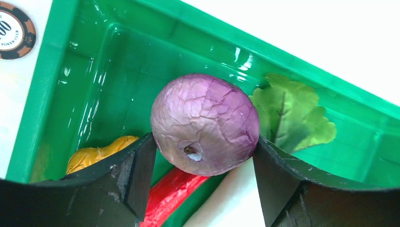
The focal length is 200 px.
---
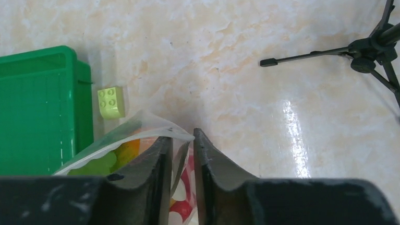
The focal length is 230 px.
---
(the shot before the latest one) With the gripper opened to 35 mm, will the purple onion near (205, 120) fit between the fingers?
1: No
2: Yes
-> 1
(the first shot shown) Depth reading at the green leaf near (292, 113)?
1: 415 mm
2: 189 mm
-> 2
